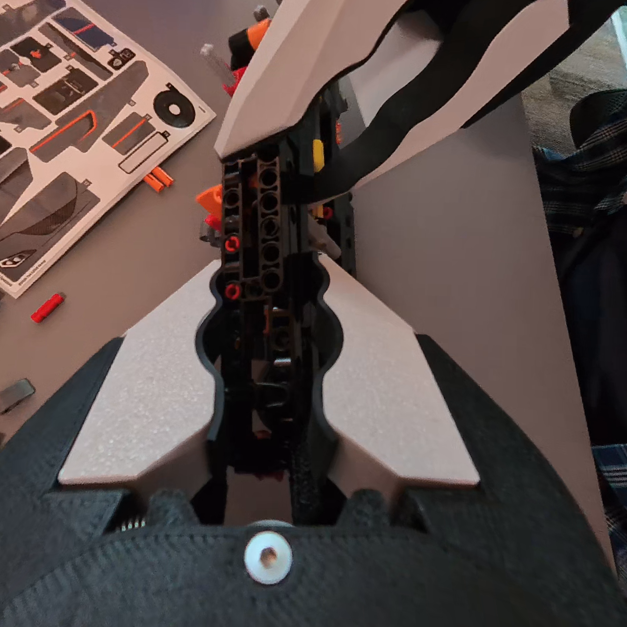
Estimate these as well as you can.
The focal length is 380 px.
Q1. depth of the spot at pixel [511, 374]
In cm, please.
A1. 24

Q2. Is the spot at pixel [395, 145] out past 10 cm from the camera? (Y/N)
A2. Y

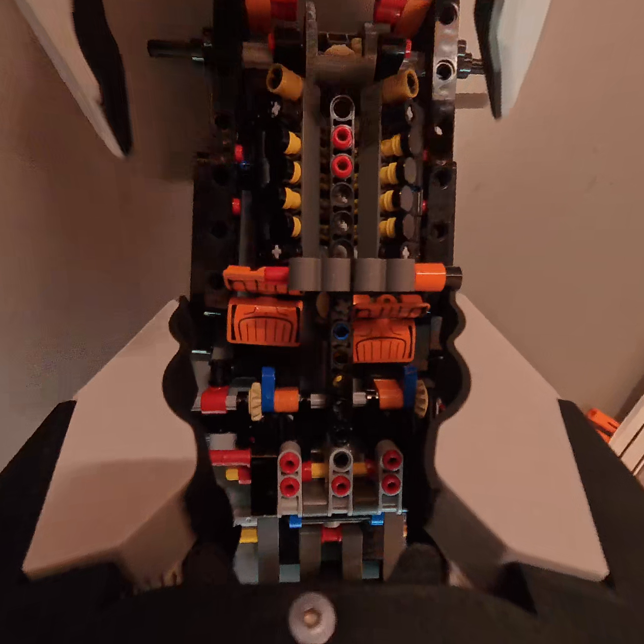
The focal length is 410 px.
Q3. depth of the spot at pixel [483, 11]
In cm, please.
A3. 10

Q4. Is the spot at pixel [507, 230] out past 6 cm from the camera? (Y/N)
A4. Y

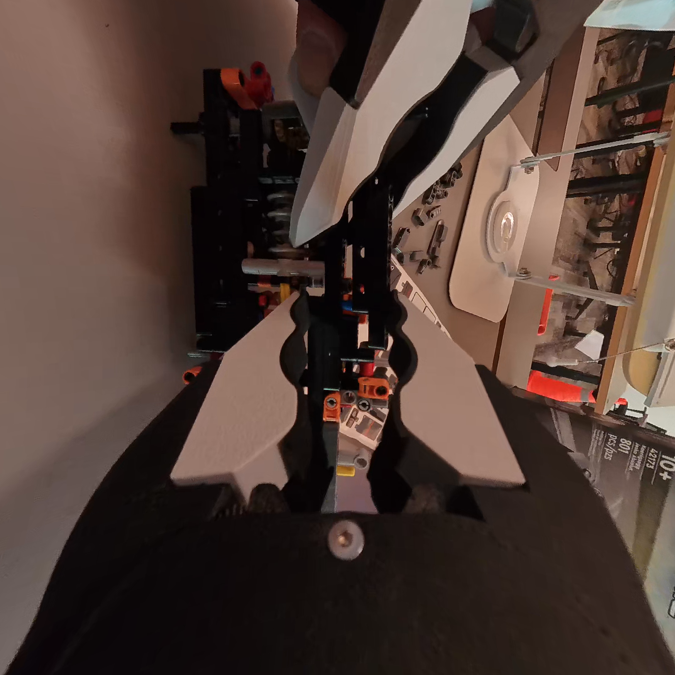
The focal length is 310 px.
Q5. depth of the spot at pixel [73, 424]
In cm, please.
A5. 15

Q6. Is the spot at pixel [504, 415] out past 3 cm from the camera? (Y/N)
A6. Y

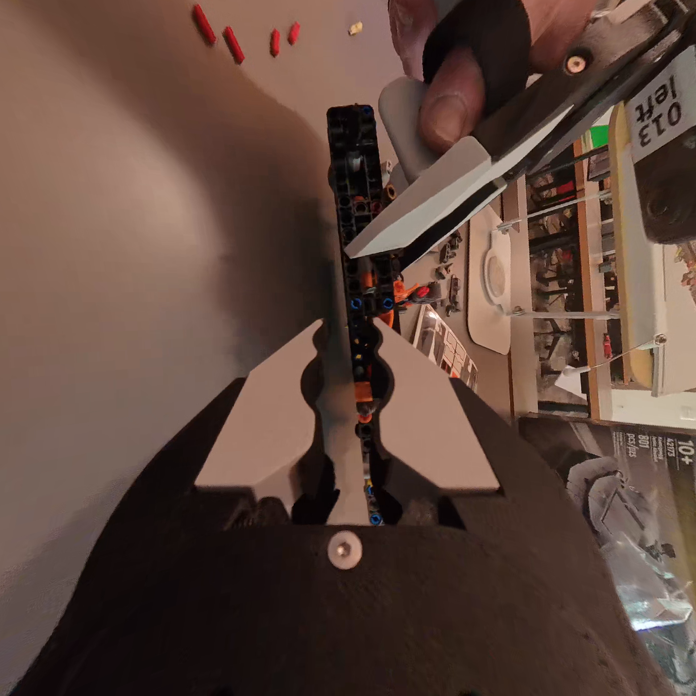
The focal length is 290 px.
Q7. depth of the spot at pixel [230, 303]
In cm, please.
A7. 17

Q8. Is the spot at pixel [143, 411] out past 20 cm from the camera? (Y/N)
A8. N

